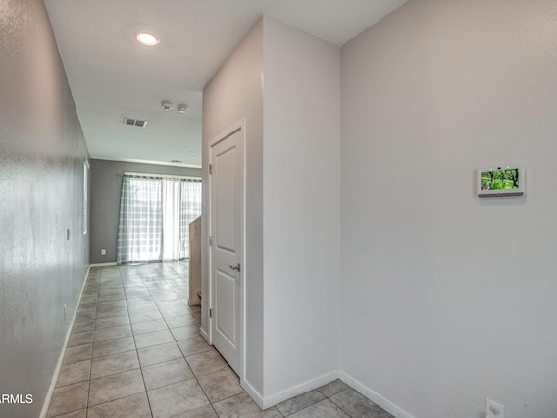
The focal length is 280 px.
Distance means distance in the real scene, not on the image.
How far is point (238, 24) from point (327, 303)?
7.37 feet

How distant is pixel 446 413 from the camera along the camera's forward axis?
1.63 metres

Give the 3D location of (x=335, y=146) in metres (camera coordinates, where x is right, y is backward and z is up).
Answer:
(0.47, -2.35, 0.51)

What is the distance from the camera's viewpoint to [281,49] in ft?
6.84

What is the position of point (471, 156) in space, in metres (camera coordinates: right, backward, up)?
(1.05, -1.57, 0.29)

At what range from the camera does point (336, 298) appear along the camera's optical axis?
2.35 metres

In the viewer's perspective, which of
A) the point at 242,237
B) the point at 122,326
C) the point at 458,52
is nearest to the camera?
the point at 458,52

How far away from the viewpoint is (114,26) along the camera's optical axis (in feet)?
7.01

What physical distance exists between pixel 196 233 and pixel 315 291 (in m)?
2.46

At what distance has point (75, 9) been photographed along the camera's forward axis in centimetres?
196

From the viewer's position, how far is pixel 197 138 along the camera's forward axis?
519 centimetres

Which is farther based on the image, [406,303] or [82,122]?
[82,122]

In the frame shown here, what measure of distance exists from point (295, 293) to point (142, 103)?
3024 millimetres

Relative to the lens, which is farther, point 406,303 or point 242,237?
point 242,237

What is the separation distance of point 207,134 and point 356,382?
8.70ft

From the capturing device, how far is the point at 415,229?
1.83 meters

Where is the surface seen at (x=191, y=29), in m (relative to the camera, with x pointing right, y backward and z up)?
(-0.66, -2.17, 1.37)

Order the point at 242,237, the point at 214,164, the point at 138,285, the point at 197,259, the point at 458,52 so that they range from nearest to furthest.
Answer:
the point at 458,52 < the point at 242,237 < the point at 214,164 < the point at 197,259 < the point at 138,285

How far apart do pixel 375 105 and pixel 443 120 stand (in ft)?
1.79

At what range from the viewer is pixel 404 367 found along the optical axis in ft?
6.12

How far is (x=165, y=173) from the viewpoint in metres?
7.88

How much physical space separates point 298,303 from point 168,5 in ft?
7.48
